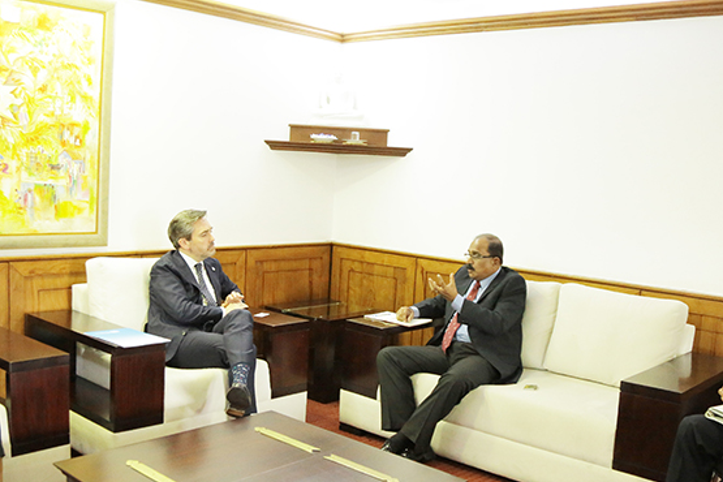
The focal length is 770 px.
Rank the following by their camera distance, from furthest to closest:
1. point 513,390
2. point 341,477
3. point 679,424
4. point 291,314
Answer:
point 291,314 → point 513,390 → point 679,424 → point 341,477

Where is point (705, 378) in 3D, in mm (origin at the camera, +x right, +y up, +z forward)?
(1580, -633, 3565)

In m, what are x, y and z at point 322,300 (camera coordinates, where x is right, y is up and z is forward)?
(-0.30, -0.45, 5.86)

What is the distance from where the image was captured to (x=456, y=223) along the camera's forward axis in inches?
206

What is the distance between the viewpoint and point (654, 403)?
11.0 feet

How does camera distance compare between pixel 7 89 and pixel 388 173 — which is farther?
pixel 388 173

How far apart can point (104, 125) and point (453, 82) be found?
2285 millimetres

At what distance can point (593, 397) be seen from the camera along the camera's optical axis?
3.83 metres

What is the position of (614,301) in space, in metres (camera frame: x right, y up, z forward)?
(1.35, -0.33, 4.16)

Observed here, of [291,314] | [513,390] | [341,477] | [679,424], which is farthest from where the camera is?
[291,314]

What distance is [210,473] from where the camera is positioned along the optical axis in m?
2.74

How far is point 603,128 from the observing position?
15.0 ft

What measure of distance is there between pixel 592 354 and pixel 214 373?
6.58 feet

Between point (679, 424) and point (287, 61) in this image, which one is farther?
point (287, 61)

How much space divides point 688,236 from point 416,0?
2377mm

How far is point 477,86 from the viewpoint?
16.8ft

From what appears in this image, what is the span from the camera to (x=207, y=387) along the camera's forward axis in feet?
12.9

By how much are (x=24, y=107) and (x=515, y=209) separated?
9.65 feet

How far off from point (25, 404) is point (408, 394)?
1.91 meters

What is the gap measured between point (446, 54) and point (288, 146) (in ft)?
4.10

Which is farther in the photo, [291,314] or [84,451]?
[291,314]

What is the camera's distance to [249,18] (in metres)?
5.19

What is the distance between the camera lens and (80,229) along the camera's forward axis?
4.42 meters
